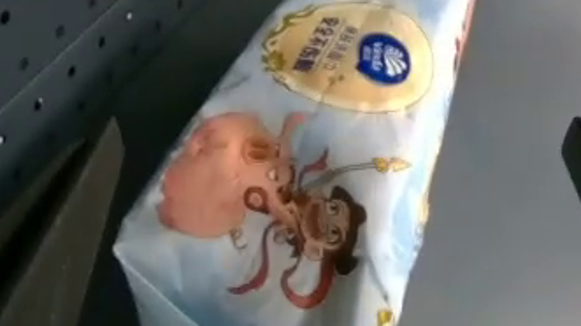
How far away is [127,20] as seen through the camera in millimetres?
316

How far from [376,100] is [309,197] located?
0.146 ft

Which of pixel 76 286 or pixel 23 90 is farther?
pixel 23 90

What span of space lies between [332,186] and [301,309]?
0.037m

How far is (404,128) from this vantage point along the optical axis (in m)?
0.181

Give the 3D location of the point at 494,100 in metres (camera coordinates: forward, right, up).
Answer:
(0.337, 0.122, 0.037)

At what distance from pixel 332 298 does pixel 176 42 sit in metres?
0.252

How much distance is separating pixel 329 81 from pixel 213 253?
73 mm

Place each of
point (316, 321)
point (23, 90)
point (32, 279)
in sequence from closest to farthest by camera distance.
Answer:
point (32, 279), point (316, 321), point (23, 90)

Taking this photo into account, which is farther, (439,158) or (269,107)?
(439,158)

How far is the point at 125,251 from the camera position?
0.500ft

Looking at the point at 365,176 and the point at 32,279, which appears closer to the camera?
the point at 32,279

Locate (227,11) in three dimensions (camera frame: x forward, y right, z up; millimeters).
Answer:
(384, -43, 102)

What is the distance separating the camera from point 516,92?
343mm

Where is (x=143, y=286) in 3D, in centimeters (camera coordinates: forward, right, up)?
(14.8, -3.8, -3.2)

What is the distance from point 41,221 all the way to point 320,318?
0.077 m

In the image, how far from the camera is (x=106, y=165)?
0.386 feet

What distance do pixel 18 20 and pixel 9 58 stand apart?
0.057 ft

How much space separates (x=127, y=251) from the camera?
6.00 inches

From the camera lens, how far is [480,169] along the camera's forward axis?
0.998ft

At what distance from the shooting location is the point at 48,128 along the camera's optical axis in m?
0.286

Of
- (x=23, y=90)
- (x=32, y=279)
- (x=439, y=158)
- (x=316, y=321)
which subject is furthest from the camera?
(x=439, y=158)

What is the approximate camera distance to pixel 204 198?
163 millimetres
